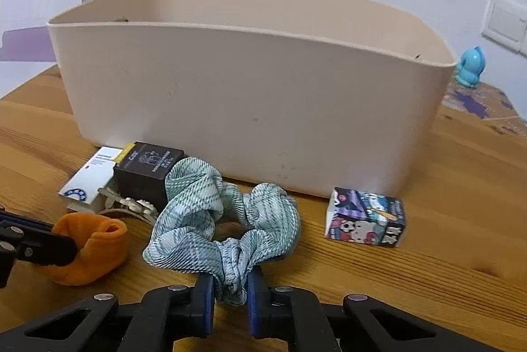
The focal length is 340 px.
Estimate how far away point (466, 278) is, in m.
0.181
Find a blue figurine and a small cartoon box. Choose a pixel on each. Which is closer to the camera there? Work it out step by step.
Blue figurine: at (470, 65), depth ≈ 40.8 cm
Small cartoon box: at (366, 219), depth ≈ 19.0 cm
Comparison: 19.0 < 40.8
Answer: small cartoon box
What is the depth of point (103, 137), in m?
0.247
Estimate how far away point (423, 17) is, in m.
0.452
